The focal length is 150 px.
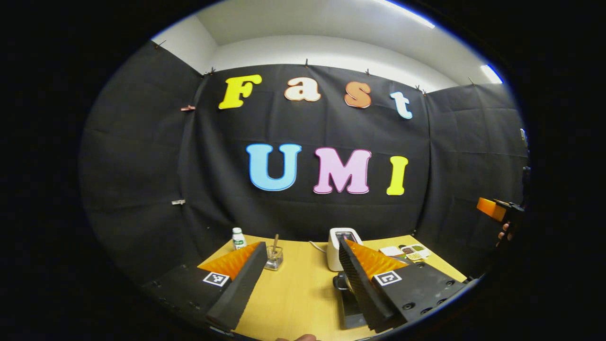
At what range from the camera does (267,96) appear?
0.894m

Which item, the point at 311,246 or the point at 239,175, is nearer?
the point at 311,246

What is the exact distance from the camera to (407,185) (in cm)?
90.7

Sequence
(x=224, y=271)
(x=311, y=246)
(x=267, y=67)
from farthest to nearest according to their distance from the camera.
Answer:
(x=267, y=67), (x=311, y=246), (x=224, y=271)

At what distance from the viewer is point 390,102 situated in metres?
0.890

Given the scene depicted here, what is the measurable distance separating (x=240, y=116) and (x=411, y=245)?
1.393 m

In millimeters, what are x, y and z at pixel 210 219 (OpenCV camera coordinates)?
(-687, 369, 898)

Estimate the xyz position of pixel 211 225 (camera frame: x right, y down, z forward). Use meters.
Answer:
(-0.684, 0.423, 0.897)

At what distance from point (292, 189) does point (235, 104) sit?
0.786m

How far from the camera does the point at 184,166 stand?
86.7 centimetres

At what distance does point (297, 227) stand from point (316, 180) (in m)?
0.363

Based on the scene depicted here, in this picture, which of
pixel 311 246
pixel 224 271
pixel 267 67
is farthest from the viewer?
pixel 267 67

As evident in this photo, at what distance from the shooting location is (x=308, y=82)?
2.937 ft

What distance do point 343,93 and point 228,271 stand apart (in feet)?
3.664

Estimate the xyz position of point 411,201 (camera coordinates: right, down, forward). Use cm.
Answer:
(76.6, 23.1, 91.2)

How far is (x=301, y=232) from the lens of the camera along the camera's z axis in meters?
0.920

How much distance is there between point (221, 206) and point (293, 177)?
547mm

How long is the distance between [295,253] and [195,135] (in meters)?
1.131

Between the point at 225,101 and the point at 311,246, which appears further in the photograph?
the point at 225,101

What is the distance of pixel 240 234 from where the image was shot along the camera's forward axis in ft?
1.883

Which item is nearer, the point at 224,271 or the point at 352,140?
the point at 224,271

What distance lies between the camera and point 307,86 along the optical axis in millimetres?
896

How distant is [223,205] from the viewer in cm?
90.8
